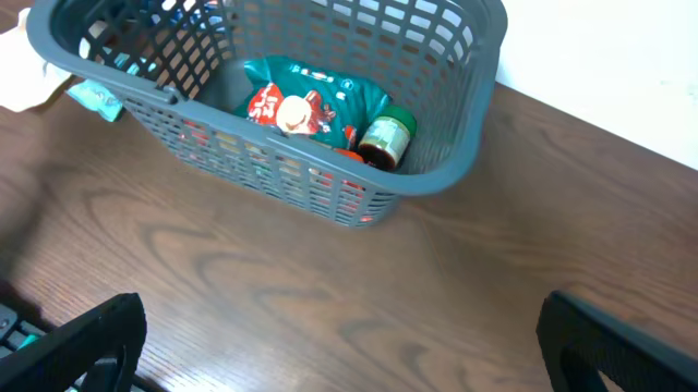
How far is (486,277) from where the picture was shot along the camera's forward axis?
556 mm

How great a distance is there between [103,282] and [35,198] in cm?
18.9

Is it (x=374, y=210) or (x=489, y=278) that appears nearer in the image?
(x=374, y=210)

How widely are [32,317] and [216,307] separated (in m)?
0.25

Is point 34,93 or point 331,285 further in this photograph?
point 34,93

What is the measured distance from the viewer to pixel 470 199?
0.61 metres

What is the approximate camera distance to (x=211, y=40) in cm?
56.9

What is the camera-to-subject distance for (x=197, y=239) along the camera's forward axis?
0.55 meters

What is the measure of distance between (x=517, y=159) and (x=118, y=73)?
24.49 inches

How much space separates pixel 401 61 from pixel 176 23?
32.8cm

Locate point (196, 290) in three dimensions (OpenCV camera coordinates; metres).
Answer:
(-0.218, 0.140, 0.516)

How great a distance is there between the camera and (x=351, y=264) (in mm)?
549

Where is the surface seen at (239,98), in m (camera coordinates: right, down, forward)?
(-0.186, -0.168, 0.617)

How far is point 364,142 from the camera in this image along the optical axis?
1.744 feet

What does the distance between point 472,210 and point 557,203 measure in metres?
0.16

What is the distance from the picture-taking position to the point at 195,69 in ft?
1.96

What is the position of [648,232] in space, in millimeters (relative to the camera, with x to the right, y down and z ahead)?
(527, 66, 609)

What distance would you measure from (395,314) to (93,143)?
57.8 centimetres

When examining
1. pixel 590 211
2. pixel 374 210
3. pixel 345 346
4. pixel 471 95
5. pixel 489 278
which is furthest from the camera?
pixel 590 211

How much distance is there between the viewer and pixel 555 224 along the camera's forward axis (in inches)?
23.69

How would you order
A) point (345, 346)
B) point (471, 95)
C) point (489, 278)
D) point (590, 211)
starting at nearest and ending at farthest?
point (471, 95) → point (345, 346) → point (489, 278) → point (590, 211)

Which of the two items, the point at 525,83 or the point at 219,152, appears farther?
the point at 525,83

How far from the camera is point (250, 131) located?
1.010ft
